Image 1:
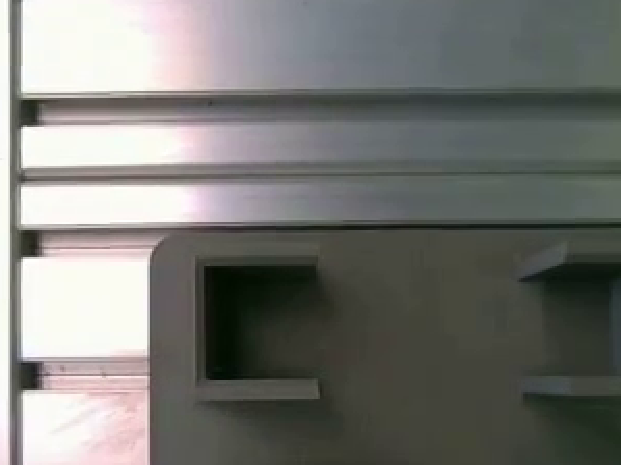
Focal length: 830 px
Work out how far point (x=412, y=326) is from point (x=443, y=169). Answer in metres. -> 0.05 metres
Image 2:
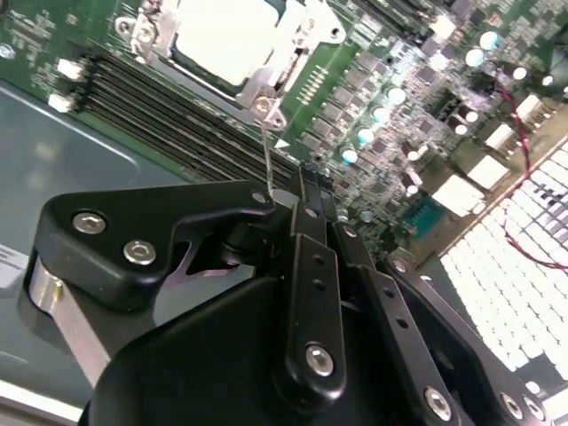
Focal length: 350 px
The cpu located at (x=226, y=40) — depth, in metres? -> 0.18 metres
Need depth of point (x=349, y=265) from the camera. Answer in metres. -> 0.10 metres
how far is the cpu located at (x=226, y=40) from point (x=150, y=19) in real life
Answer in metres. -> 0.04 metres
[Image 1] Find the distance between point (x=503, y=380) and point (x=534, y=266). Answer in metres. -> 0.03 metres
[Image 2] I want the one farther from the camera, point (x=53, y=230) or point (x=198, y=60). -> point (x=198, y=60)
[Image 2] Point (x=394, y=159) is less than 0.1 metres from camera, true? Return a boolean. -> false
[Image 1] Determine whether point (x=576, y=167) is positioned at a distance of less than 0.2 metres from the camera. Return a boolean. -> false
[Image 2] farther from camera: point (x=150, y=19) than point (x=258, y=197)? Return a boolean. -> true
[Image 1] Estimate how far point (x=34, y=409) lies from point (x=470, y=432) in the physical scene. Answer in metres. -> 0.13 metres
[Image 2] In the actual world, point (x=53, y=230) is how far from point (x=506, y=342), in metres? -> 0.16 metres
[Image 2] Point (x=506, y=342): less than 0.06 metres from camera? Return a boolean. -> false
